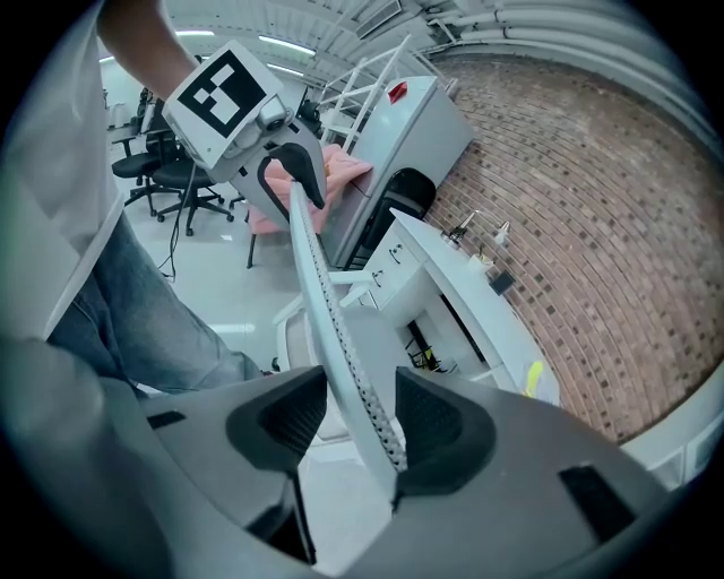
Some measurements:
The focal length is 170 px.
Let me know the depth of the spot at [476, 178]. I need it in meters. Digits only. 0.97
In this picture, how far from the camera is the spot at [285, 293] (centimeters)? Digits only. 110
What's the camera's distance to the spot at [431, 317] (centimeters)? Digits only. 115
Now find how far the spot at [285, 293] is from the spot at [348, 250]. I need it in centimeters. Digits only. 59
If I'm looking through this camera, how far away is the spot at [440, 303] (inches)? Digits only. 43
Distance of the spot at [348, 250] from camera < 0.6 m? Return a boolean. false
